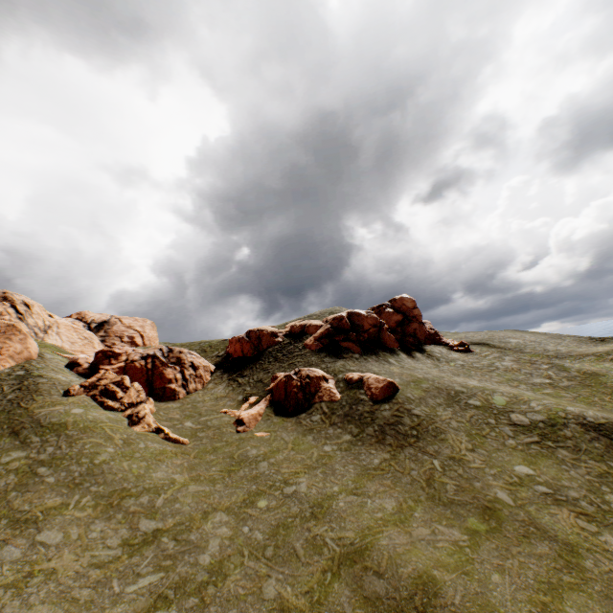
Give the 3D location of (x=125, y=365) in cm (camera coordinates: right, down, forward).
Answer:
(-1914, 625, 3250)

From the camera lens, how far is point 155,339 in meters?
66.1

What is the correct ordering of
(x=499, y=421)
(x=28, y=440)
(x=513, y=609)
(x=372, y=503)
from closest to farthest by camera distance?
(x=513, y=609) → (x=372, y=503) → (x=28, y=440) → (x=499, y=421)

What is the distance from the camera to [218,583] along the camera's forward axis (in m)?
12.9

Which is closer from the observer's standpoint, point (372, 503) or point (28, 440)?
point (372, 503)

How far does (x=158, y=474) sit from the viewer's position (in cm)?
1900

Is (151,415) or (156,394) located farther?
(156,394)

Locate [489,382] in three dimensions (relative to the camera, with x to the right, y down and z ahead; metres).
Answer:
(19.37, 8.04, 32.38)

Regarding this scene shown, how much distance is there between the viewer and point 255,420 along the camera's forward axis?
88.2ft

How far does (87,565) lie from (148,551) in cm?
233

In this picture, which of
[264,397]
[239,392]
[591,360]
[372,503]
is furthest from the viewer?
[591,360]

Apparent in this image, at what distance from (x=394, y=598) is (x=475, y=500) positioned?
306 inches

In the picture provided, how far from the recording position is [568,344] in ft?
207

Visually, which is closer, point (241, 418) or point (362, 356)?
point (241, 418)

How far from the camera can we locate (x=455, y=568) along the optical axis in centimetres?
1312

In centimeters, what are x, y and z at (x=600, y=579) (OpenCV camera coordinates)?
(1220, 1136, 1273)

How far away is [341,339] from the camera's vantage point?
36.6 m

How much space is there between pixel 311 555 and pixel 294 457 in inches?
305

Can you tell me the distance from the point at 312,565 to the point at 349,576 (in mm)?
1659

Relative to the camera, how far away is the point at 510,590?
39.9ft

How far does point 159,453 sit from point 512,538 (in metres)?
20.9

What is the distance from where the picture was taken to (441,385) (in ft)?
94.4

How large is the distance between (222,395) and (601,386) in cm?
3948
